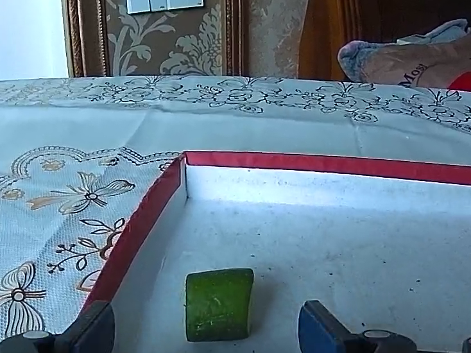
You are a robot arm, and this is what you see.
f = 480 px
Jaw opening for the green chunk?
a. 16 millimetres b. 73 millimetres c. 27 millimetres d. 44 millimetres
c. 27 millimetres
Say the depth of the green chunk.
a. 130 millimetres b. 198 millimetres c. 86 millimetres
b. 198 millimetres
